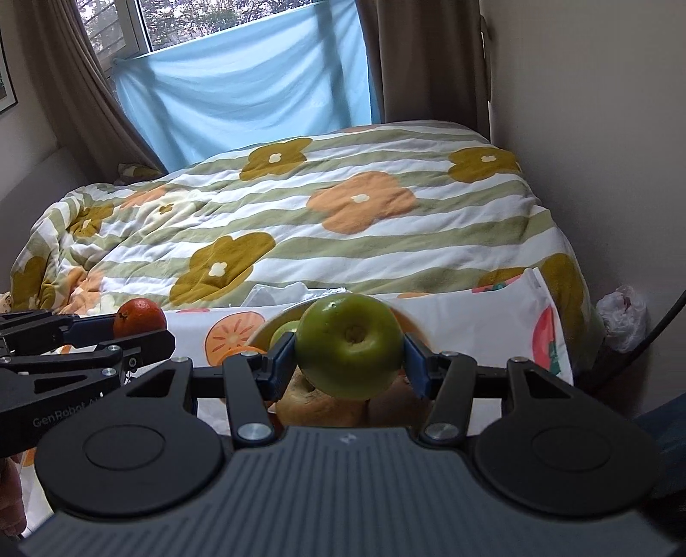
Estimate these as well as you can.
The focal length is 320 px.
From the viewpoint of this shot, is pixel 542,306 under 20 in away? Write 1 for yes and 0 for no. 1
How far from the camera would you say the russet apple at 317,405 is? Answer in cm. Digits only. 21.8
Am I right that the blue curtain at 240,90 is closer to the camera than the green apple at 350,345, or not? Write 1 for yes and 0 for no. 0
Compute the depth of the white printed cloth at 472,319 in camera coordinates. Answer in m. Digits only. 0.326
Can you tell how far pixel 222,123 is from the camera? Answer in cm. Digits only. 142.3
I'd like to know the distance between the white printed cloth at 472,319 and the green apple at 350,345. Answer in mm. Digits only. 248
